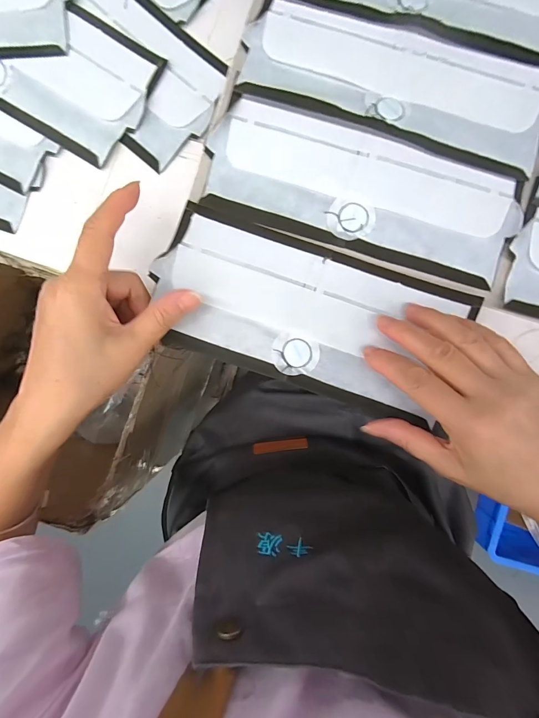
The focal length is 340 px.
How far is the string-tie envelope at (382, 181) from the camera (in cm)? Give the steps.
Opposite edges: (208, 141), (514, 236)
True size ≈ 24.6 cm
Size in pixels = √((514 - 208)² + (236 - 141)²) = 320 px
Distance = focal length × true size / size in pixels = 340 × 24.6 / 320 = 26.1 cm
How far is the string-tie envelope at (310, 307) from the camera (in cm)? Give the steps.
Opposite edges: (190, 217), (469, 314)
True size ≈ 22.5 cm
Size in pixels = √((469 - 190)² + (314 - 217)²) = 295 px
Distance = focal length × true size / size in pixels = 340 × 22.5 / 295 = 25.9 cm
